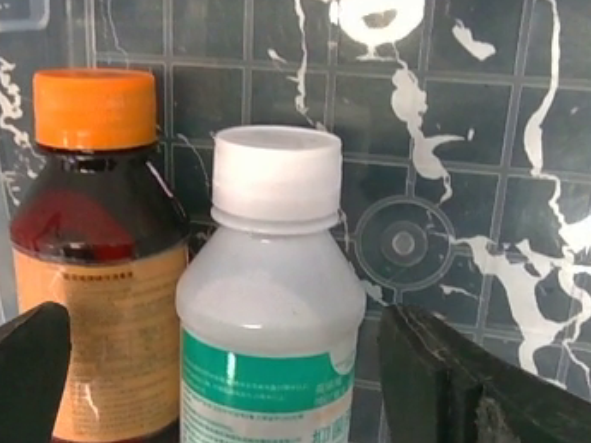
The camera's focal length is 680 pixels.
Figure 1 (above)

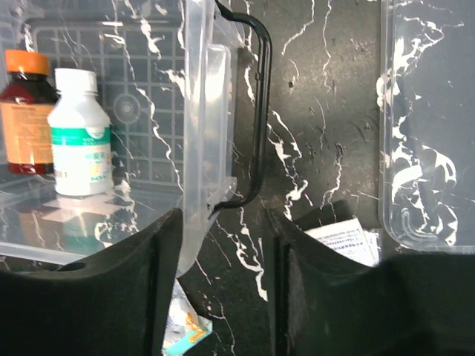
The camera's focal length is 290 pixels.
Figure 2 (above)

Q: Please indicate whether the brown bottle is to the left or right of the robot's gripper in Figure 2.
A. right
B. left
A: B. left
